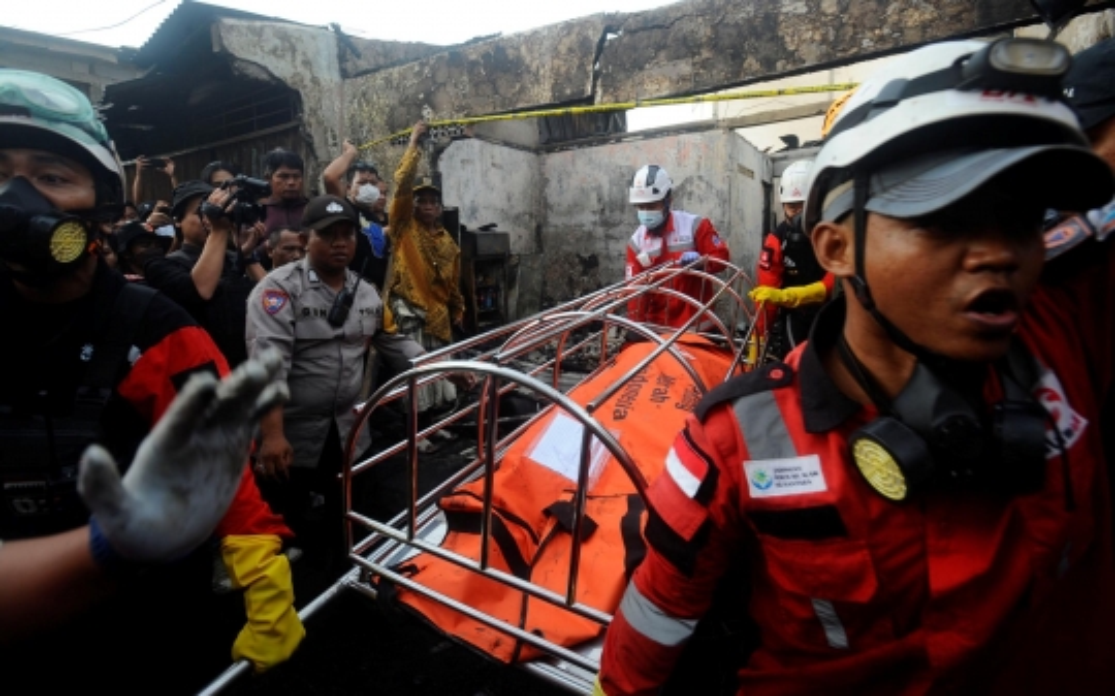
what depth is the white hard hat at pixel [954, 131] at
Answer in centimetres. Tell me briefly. About 66.0 centimetres.
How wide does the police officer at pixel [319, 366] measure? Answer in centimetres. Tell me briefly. Around 42.2 centimetres across.
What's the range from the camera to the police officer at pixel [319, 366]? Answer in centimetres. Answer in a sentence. It's roughly 178.6 centimetres from the lens.
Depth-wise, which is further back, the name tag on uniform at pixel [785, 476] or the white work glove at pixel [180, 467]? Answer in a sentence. I'd go with the name tag on uniform.
